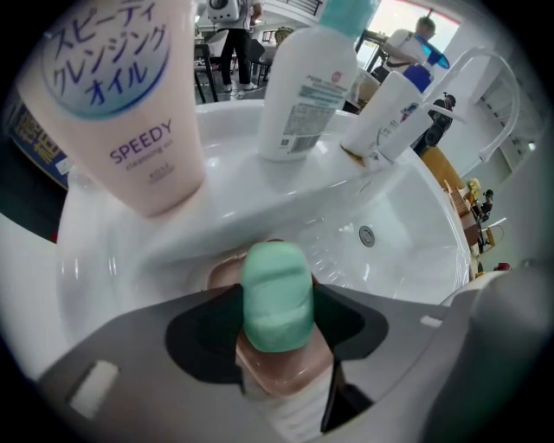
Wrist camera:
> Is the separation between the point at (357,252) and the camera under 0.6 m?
Yep
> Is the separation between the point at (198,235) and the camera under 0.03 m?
Nope
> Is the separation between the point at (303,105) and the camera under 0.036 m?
Nope
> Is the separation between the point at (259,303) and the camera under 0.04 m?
Nope
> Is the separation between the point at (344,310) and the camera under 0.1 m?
Yep
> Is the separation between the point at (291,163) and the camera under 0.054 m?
Nope
